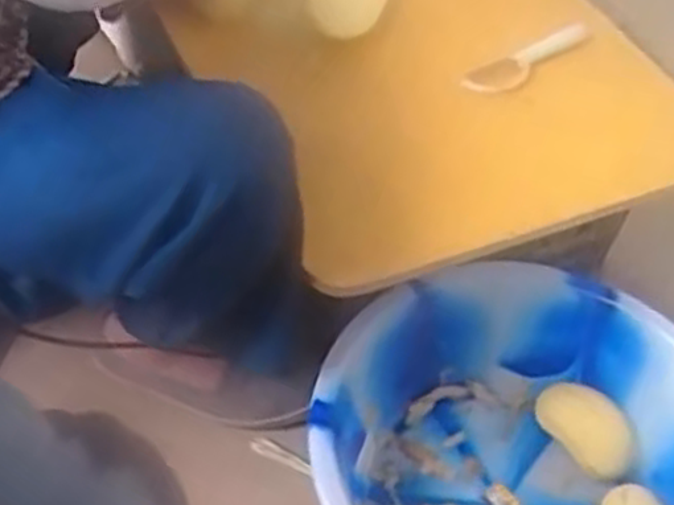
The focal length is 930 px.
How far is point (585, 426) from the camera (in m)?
0.847
